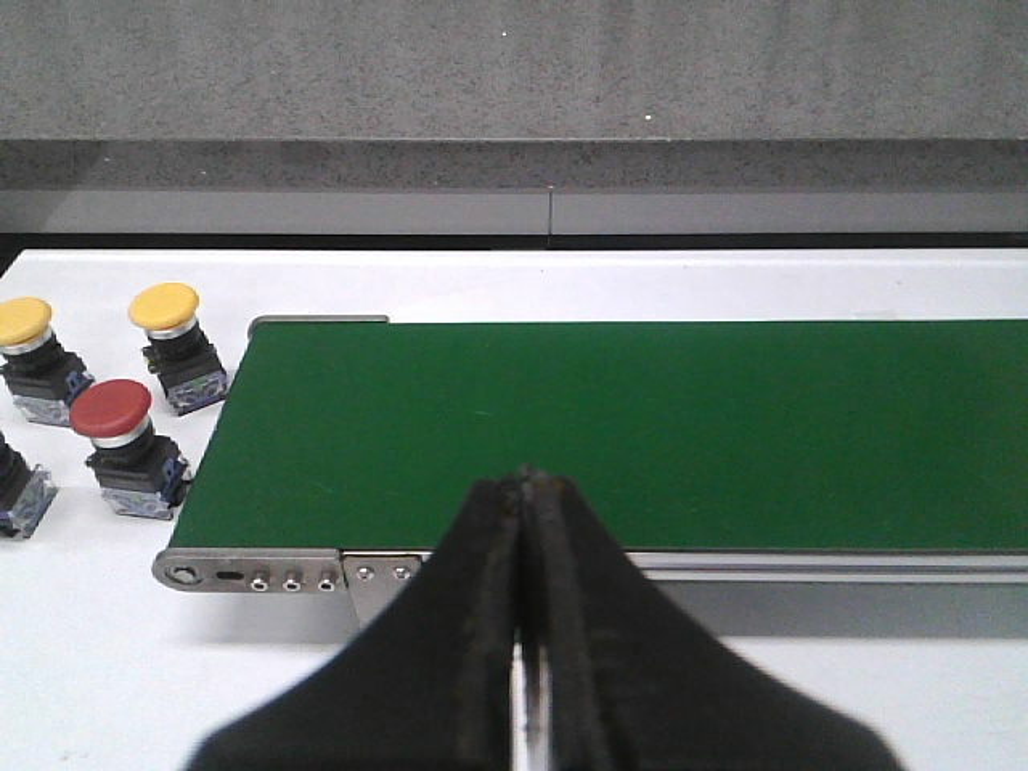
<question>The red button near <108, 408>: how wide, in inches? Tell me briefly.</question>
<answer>The span of the red button near <108, 408> from edge to edge is 1.5 inches.</answer>
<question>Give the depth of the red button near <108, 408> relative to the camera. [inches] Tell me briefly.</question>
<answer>The camera is separated from the red button near <108, 408> by 15.4 inches.</answer>
